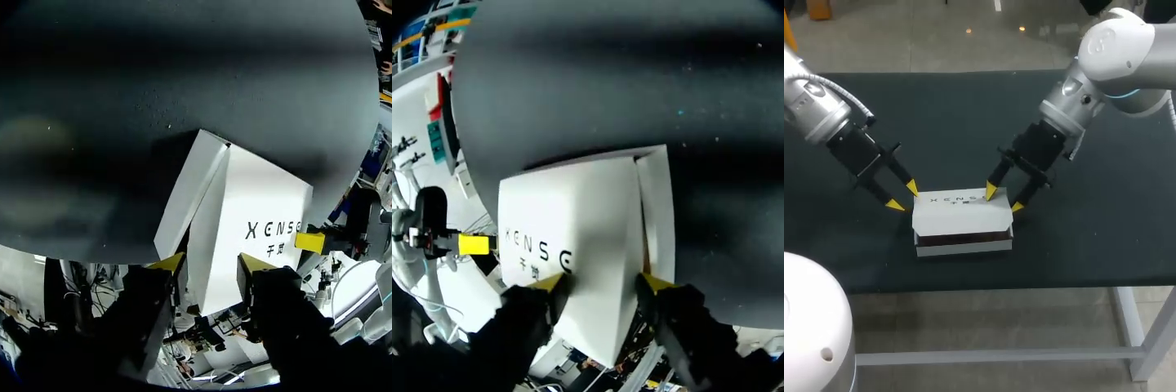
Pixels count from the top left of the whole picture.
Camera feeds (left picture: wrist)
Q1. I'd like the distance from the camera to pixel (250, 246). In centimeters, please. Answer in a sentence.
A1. The camera sees pixel (250, 246) at a depth of 14.2 centimeters.

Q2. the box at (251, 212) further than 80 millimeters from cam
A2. Yes

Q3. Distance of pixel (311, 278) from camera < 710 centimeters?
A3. Yes

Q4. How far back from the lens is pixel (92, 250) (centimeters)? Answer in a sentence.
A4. In this image, the depth of pixel (92, 250) is roughly 17.2 centimeters.

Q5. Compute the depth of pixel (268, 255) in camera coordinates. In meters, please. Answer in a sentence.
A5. Pixel (268, 255) sits 0.165 meters from the camera.

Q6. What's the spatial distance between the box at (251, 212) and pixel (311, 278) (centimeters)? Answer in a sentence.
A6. The distance separating the box at (251, 212) and pixel (311, 278) is roughly 430.4 centimeters.

